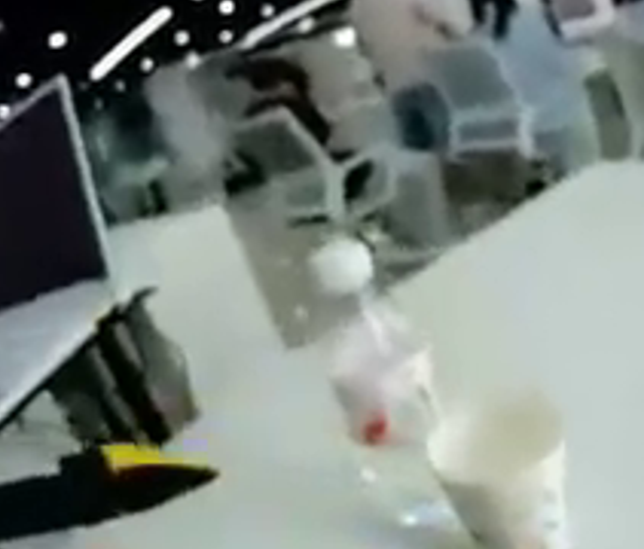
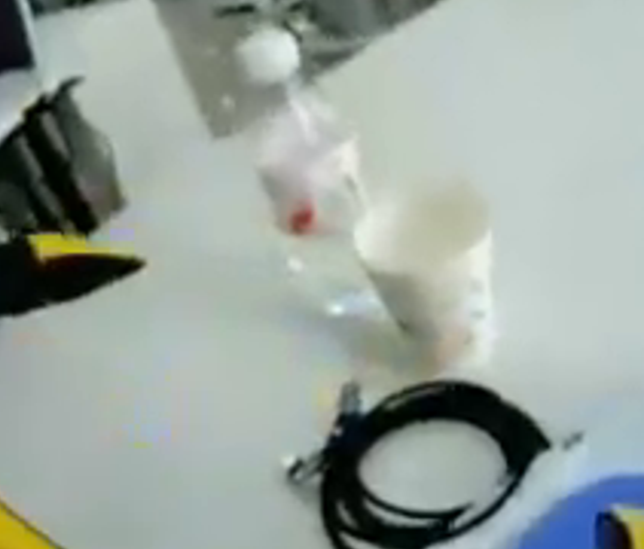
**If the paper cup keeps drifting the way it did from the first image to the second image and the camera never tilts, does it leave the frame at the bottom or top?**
top

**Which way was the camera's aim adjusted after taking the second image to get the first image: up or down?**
up

